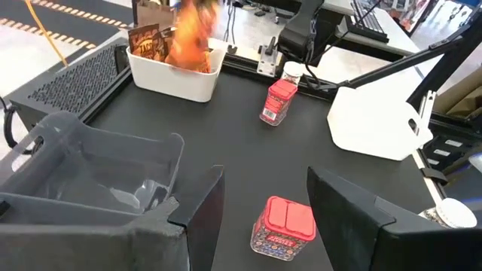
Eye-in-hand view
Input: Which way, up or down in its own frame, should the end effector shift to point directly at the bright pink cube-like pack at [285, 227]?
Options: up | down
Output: down
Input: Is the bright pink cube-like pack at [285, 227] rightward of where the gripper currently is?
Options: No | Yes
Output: Yes
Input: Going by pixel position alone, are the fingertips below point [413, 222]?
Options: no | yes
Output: no
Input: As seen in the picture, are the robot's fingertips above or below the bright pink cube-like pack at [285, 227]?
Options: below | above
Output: above
